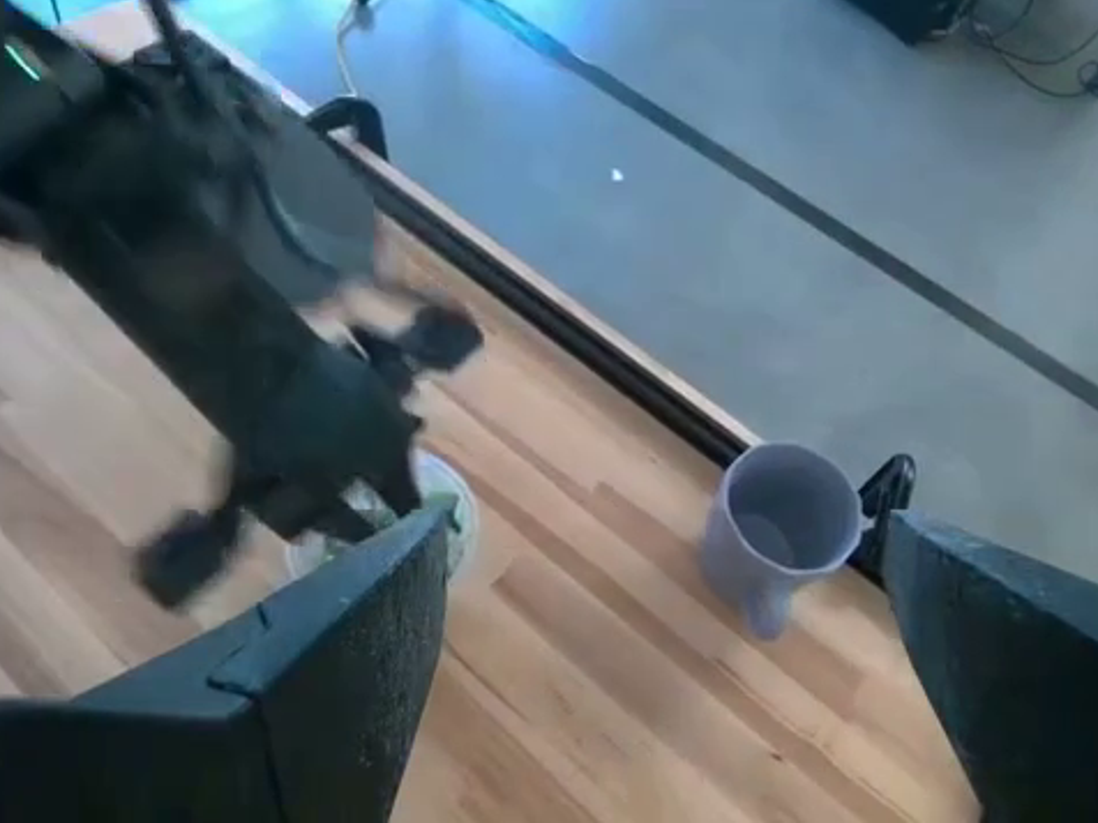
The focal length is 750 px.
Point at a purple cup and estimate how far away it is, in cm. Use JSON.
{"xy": [783, 535], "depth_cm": 51.2}
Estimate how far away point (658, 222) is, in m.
1.896
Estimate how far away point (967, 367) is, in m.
1.783
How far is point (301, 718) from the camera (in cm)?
6.5
